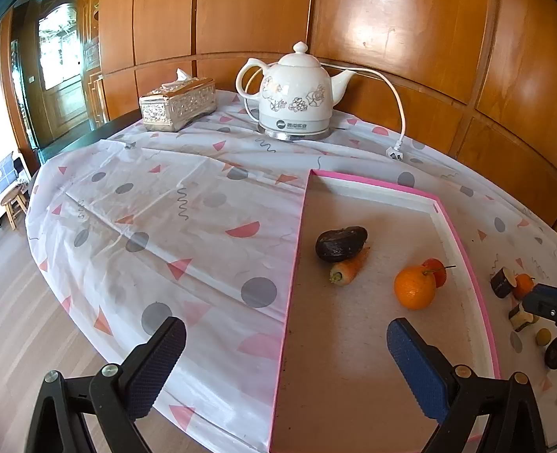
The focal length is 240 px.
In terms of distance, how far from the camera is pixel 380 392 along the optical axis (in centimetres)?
13.6

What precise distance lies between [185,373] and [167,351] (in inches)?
3.58

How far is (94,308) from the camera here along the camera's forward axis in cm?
18.8

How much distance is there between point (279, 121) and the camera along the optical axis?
0.427 meters

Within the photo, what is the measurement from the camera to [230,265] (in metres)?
0.222

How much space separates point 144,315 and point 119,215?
0.536 ft

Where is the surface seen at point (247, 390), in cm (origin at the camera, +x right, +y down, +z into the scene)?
(-2.3, 11.5, 14.2)

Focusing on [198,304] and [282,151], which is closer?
[198,304]

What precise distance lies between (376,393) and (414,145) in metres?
0.490

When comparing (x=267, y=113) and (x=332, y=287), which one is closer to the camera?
(x=332, y=287)

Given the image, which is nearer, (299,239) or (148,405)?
(148,405)

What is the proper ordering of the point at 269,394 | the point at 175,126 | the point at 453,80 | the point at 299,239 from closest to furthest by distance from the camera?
the point at 269,394 → the point at 299,239 → the point at 453,80 → the point at 175,126

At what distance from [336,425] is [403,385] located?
62 millimetres

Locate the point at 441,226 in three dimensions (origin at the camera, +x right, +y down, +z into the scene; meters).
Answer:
(0.212, -0.004, 0.264)

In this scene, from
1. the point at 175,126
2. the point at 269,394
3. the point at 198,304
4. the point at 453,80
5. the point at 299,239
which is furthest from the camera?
the point at 175,126

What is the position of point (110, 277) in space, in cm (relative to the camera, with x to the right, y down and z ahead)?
(-17.4, 4.8, 20.2)

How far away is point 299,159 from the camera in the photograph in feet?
1.190

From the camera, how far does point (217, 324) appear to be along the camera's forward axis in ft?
0.581

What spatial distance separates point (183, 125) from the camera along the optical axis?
1.650 ft

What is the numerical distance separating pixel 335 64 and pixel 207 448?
66.8 cm

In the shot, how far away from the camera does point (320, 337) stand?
6.76 inches

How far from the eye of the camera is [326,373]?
5.90 inches

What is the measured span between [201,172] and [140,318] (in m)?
0.232
